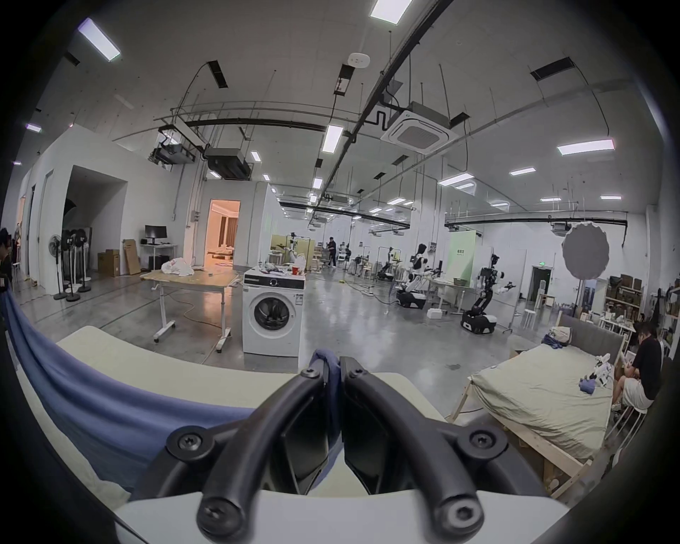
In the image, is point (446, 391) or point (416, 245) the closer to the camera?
point (446, 391)

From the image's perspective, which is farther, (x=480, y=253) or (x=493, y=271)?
(x=480, y=253)

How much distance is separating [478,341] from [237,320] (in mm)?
3809

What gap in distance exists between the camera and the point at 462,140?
349.9 cm

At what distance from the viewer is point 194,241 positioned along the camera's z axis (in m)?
5.58

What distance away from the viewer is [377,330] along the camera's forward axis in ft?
9.87

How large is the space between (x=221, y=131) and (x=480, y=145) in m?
8.38

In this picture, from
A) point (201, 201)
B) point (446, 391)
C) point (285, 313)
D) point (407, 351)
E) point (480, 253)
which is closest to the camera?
point (446, 391)

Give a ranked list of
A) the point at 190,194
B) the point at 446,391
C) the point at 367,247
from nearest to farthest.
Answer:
the point at 446,391, the point at 190,194, the point at 367,247

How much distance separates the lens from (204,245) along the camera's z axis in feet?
18.95

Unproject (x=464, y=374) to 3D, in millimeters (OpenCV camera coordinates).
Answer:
(1402, 1149, 1808)

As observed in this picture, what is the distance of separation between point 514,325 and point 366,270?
5.50 meters

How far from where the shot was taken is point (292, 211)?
7.62m

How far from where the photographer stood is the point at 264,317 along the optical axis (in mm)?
1937

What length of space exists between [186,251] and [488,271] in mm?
7922

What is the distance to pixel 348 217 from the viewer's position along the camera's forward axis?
799.2 centimetres

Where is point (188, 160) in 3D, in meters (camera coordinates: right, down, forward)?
(-4.603, -3.375, 4.325)

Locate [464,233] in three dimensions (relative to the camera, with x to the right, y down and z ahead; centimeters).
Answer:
(320.1, -100.1, 448.9)

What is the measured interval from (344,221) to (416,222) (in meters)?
2.87

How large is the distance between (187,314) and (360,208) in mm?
7695

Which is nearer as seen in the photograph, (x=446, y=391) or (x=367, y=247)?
(x=446, y=391)

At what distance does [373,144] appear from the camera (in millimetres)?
6253

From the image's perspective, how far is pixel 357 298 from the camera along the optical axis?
4981 mm
